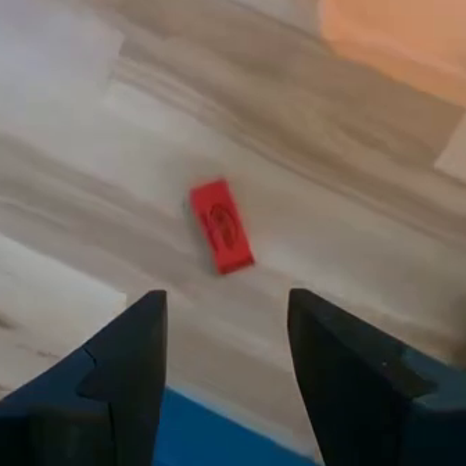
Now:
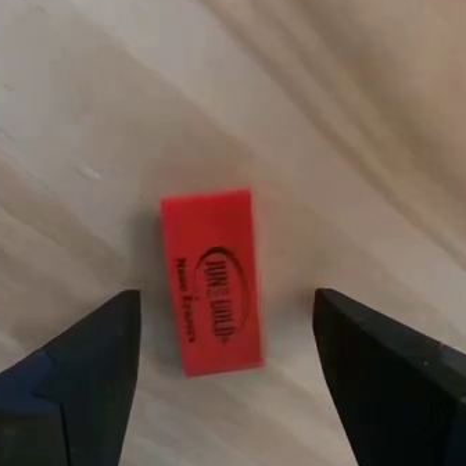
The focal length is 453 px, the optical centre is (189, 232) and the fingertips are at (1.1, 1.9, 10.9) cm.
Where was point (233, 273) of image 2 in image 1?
[227, 216]
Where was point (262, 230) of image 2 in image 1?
[238, 197]
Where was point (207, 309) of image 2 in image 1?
[219, 234]
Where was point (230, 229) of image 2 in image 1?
[220, 195]
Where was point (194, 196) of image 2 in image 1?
[203, 185]
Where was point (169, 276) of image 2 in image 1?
[199, 222]
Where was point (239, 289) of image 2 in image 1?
[231, 222]
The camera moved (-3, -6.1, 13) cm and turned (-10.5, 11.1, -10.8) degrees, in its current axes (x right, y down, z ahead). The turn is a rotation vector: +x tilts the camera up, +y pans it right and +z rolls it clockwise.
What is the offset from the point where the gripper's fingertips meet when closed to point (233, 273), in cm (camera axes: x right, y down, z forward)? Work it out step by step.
Match in image 1: (227, 216)
Lens distortion: small
With the camera's turn undone = (227, 216) rotated by (10.5, -11.1, 10.8) degrees = (149, 131)
Parallax in y = 131 - 273 = -142 px
Pixels from centre = 131 - 232 = -101 px
Depth = (focal length · move down - pixels from centre · move ahead) / parallax = (453 · (-6.1) - (-101) · 13) / (-142) = (-2763.3 - (-1313)) / (-142) = -1450.3 / (-142) = 10.2 cm
Right of the camera = (x - centre x) · depth / focal length = (233 - 189) · 10.2 / 453 = 1.0 cm
Down from the camera = (y - centre y) · depth / focal length = (273 - 232) · 10.2 / 453 = 0.9 cm
Offset = (right, down, depth) - fingertips = (1.0, 0.9, 10.2) - (1.1, 1.9, 10.9) = (-0.1, -1.0, -0.7) cm
Between the fingers? maybe
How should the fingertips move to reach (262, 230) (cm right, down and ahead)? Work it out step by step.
Match in image 1: (238, 197)
Lens distortion: small
With the camera's turn undone = (238, 197) rotated by (10.5, -11.1, 10.8) degrees = (164, 114)
Parallax in y = 114 - 230 = -116 px
Pixels from centre = 114 - 232 = -118 px
Depth = (focal length · move down - pixels from centre · move ahead) / parallax = (453 · (-6.1) - (-118) · 13) / (-116) = (-2763.3 - (-1534)) / (-116) = -1229.3 / (-116) = 10.6 cm
Right of the camera = (x - centre x) · depth / focal length = (262 - 189) · 10.6 / 453 = 1.7 cm
Down from the camera = (y - centre y) · depth / focal length = (230 - 232) · 10.6 / 453 = 0.0 cm
Offset = (right, down, depth) - fingertips = (1.7, 0.0, 10.6) - (1.1, 1.9, 10.9) = (0.6, -1.9, -0.3) cm
Between the fingers? no
